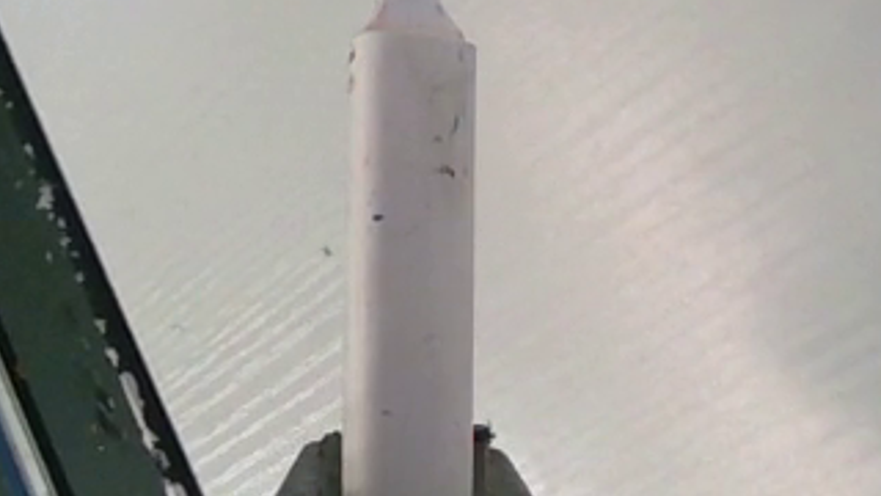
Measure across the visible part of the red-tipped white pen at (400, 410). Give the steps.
Real size ≈ 1.2 cm
Opposite edges: (346, 410), (472, 411)
Size in pixels = sqrt((472 - 346)^2 + (411 - 410)^2) = 126 px
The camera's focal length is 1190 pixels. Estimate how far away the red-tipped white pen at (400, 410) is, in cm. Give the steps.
Distance = focal length * real size / size in pixels = 1190 * 1.2 / 126 = 11.3 cm
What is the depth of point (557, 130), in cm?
19.9
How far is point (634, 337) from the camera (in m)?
0.195
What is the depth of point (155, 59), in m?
0.262
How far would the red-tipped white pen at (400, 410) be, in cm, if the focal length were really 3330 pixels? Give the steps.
Distance = focal length * real size / size in pixels = 3330 * 1.2 / 126 = 31.7 cm
